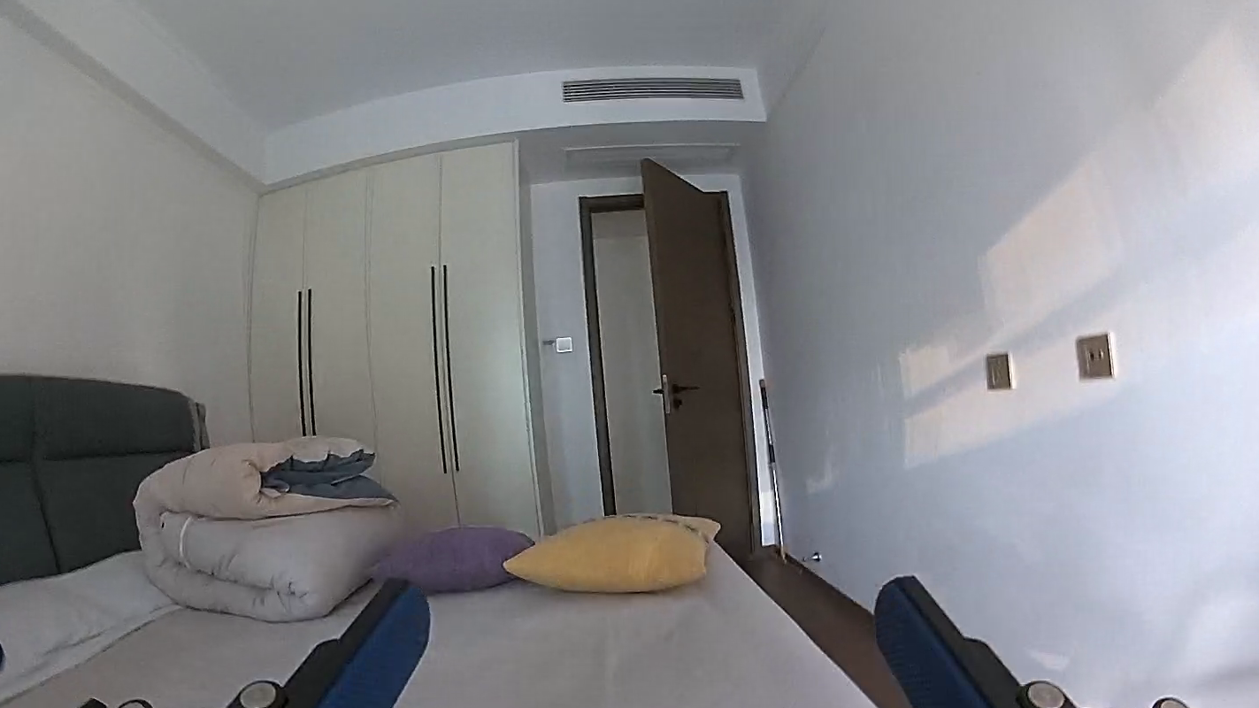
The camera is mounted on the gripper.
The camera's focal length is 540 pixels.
[request] How long is the yellow pillow at (621, 552) from one end to the other?
[reply] 41 cm
[request] Which is the more faraway one, the wardrobe or the purple pillow at (459, 557)?
[reply] The wardrobe
